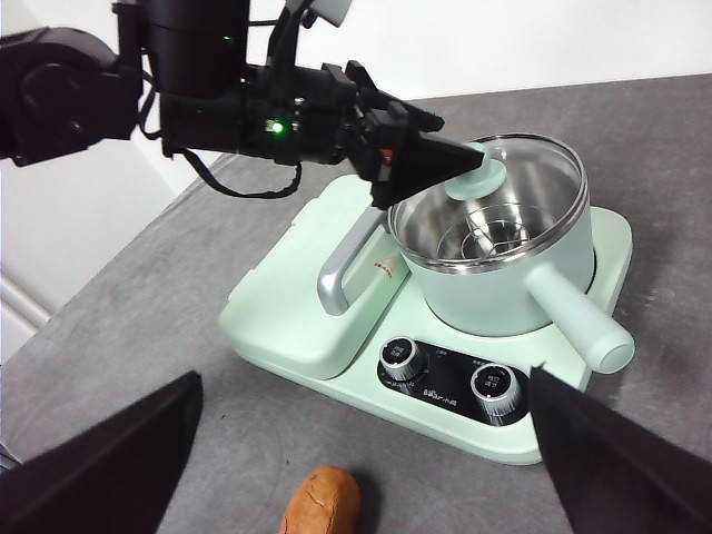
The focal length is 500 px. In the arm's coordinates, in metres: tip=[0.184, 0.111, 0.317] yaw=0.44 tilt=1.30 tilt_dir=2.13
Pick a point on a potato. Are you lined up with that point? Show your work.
Potato: at (325, 505)
Where the gripper would land if lowered straight down: below the image
Error right in the image ≈ -0.140 m
Error up in the image ≈ 0.108 m
Image right, in the arm's axes = (cos(yaw), sin(yaw)) = (cos(0.44), sin(0.44)) = (0.905, 0.426)
Image up, in the arm's axes = (-sin(yaw), cos(yaw)) = (-0.426, 0.905)
Move = error right * image right + error up * image up = -0.140 * (0.905, 0.426) + 0.108 * (-0.426, 0.905) = (-0.173, 0.038) m
Target = tip + move = (0.184, 0.111) + (-0.173, 0.038) = (0.011, 0.149) m
Length of the move = sqrt((-0.173)^2 + 0.038^2) = 0.177 m
Lined up (within 0.02 m)? 0.177 >= 0.02, so no
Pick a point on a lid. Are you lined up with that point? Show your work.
Lid: at (448, 234)
Where the gripper would land if lowered straight down: below the image
Error right in the image ≈ 0.008 m
Error up in the image ≈ 0.275 m
Image right, in the arm's axes = (cos(yaw), sin(yaw)) = (cos(0.44), sin(0.44)) = (0.905, 0.426)
Image up, in the arm's axes = (-sin(yaw), cos(yaw)) = (-0.426, 0.905)
Move = error right * image right + error up * image up = 0.008 * (0.905, 0.426) + 0.275 * (-0.426, 0.905) = (-0.110, 0.252) m
Target = tip + move = (0.184, 0.111) + (-0.110, 0.252) = (0.074, 0.363) m
Length of the move = sqrt((-0.110)^2 + 0.252^2) = 0.275 m
Lined up (within 0.02 m)? 0.275 >= 0.02, so no
